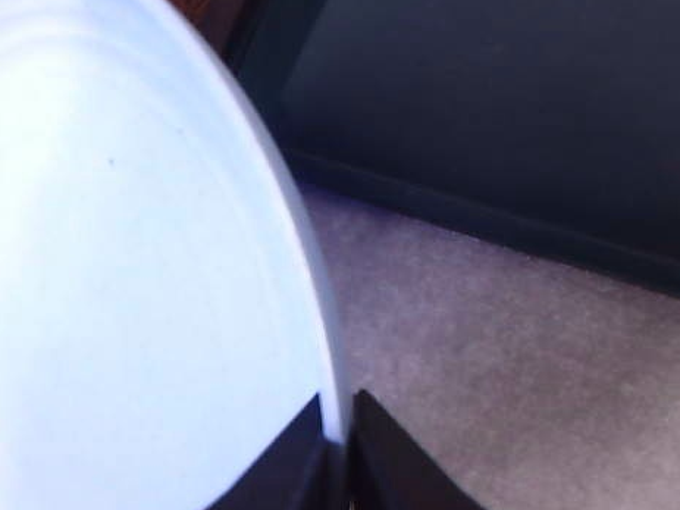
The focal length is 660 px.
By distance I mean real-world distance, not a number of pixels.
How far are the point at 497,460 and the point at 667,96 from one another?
153 millimetres

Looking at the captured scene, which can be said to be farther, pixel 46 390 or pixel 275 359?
pixel 46 390

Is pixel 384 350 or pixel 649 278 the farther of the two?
pixel 384 350

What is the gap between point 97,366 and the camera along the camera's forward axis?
167 millimetres

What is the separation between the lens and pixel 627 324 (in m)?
0.244

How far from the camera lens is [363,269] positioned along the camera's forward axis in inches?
11.41

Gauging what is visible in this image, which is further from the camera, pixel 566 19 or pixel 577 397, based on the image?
pixel 566 19

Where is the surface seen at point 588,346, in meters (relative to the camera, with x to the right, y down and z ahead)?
(0.092, 0.034, 0.247)

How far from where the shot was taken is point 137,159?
14.6 centimetres

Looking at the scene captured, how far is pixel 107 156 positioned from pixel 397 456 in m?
0.098

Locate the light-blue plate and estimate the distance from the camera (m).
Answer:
[80,271], 0.165 m

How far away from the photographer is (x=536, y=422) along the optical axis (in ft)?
0.813

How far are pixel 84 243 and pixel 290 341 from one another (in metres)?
0.065

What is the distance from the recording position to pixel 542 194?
10.43 inches

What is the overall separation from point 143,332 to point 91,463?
45 mm

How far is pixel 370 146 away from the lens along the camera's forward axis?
0.301 meters

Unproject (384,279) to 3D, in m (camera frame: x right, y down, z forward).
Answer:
(0.019, 0.011, 0.285)

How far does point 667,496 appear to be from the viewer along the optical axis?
0.226 m
